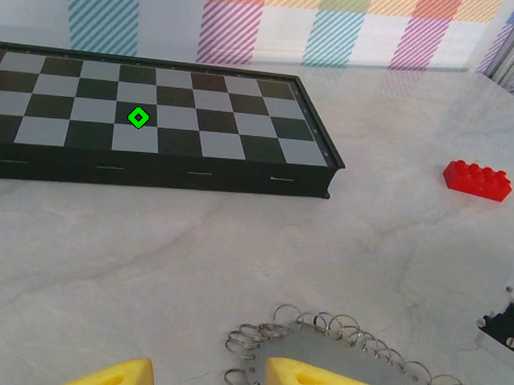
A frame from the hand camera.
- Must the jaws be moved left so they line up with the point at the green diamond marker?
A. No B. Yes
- B.
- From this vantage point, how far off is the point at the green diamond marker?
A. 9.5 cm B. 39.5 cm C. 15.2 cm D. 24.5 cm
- B.
